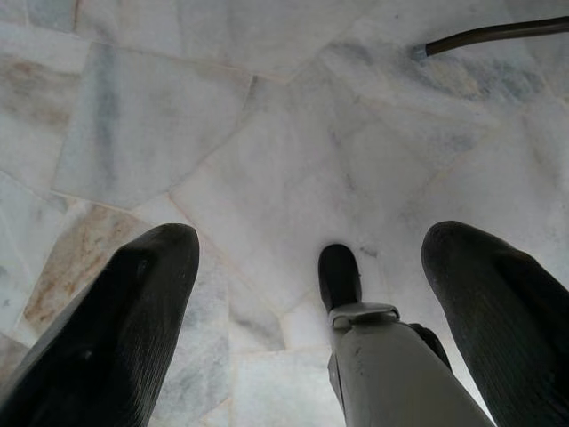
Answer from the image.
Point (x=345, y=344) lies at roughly 0.277 m from the camera.
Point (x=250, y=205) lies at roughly 0.679 m from the camera.
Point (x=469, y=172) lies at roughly 0.654 m from the camera.
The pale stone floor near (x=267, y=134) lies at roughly 0.683 m from the camera.
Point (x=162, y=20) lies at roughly 0.713 m from the camera.
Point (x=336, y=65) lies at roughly 0.681 m from the camera.
